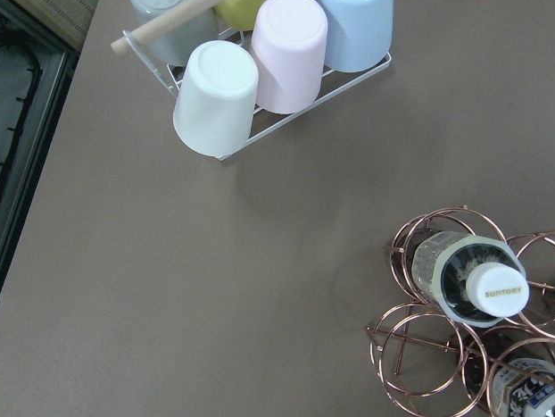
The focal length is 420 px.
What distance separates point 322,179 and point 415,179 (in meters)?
0.103

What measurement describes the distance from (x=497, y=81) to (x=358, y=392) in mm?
378

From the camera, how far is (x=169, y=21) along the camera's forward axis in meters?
0.327

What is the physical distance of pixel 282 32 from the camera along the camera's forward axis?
0.327 meters

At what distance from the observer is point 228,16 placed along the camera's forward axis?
38.8 cm

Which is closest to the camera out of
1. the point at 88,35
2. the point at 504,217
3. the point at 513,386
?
the point at 513,386

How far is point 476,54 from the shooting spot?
0.471 m

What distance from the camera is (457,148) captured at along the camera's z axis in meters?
0.464

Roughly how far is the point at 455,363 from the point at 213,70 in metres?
0.384

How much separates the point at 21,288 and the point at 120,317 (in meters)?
0.131

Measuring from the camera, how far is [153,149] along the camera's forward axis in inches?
19.79

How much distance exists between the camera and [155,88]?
0.510 metres

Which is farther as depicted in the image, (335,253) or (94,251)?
(94,251)

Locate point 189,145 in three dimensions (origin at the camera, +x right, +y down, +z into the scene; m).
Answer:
(-0.082, -0.059, 0.389)

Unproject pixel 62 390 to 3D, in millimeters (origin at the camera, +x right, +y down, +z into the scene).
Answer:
(-254, 215, 486)

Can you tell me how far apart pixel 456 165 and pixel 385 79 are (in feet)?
0.413

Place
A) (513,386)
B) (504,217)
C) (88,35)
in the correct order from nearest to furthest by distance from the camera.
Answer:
(513,386)
(504,217)
(88,35)

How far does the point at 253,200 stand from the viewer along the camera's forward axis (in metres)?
0.483

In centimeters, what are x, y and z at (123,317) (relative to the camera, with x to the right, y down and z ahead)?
(-18.1, 12.8, 48.7)

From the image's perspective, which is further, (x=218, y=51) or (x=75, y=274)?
(x=75, y=274)

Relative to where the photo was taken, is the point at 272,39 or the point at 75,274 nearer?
the point at 272,39

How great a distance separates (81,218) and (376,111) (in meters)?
0.373

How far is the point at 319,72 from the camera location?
0.378 metres
